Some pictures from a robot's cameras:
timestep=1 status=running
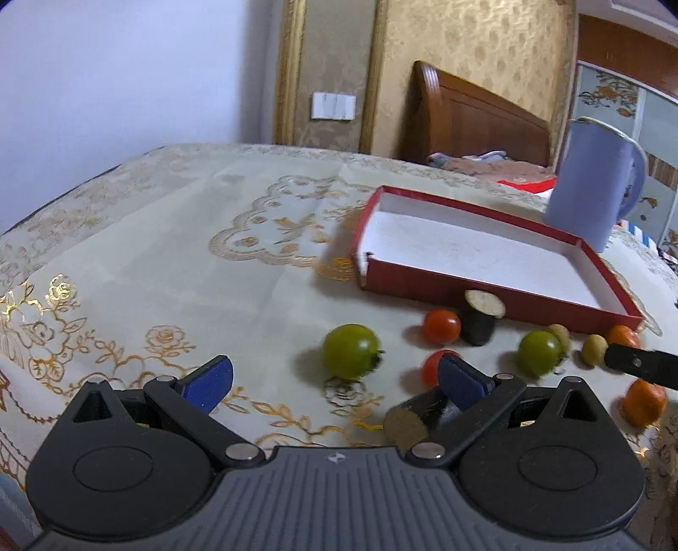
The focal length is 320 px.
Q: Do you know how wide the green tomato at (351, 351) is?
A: Approx. 1.4 inches
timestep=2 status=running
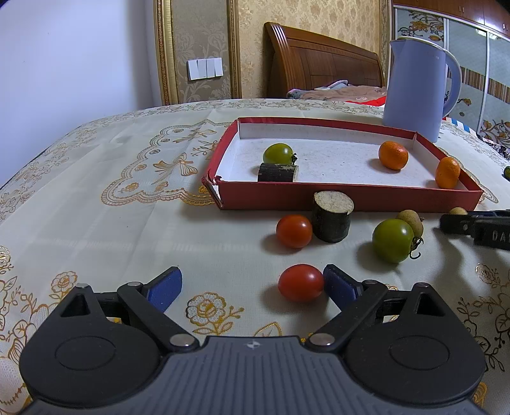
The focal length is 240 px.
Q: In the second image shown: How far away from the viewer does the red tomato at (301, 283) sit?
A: Approx. 5.2 inches
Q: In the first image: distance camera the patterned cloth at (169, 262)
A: Approx. 10.4 inches
